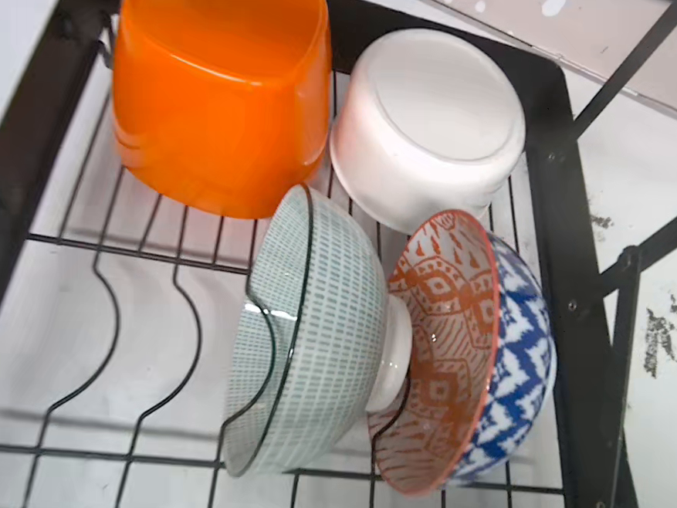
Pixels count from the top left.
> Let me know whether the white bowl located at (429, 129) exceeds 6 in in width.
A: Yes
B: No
B
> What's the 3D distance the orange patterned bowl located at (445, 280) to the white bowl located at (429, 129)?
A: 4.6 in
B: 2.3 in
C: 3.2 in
C
